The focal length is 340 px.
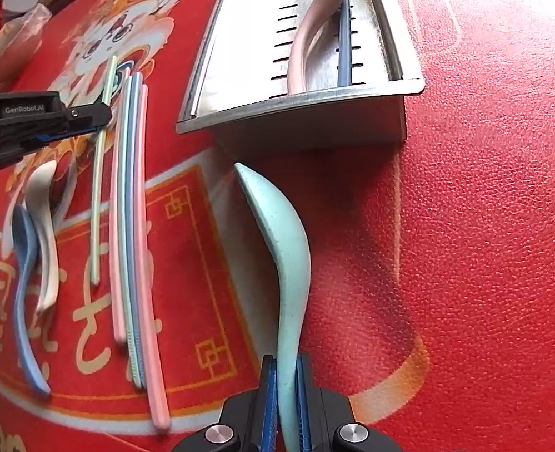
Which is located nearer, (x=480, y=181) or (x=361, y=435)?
(x=361, y=435)

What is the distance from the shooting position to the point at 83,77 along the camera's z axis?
0.976 feet

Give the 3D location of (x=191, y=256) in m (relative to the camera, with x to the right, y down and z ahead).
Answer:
(-0.041, 0.014, 0.159)

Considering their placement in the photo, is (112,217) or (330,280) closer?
(330,280)

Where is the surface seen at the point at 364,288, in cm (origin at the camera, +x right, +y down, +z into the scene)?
(3.3, 2.3, 12.5)

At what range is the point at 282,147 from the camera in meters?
0.153

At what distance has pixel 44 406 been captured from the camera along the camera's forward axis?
0.543 feet

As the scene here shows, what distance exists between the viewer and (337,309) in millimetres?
126

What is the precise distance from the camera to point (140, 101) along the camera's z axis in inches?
8.59

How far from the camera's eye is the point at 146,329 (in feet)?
0.483

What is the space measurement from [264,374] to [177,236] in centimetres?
9.1

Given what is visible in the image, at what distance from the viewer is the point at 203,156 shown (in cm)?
18.0

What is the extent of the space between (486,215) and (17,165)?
0.410 metres

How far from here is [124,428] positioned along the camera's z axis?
139 millimetres

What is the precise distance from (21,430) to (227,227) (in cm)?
22.3

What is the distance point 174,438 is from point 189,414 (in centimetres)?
1.5

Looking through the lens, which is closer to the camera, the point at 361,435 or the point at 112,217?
the point at 361,435

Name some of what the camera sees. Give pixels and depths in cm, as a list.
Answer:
- pink spoon (316, 10): 16.5 cm
- light teal spoon (280, 227): 12.6 cm
- blue spoon (20, 309): 17.9 cm
- blue chopstick (343, 28): 17.4 cm
- white spoon (44, 227): 21.1 cm
- metal tray (291, 100): 11.7 cm
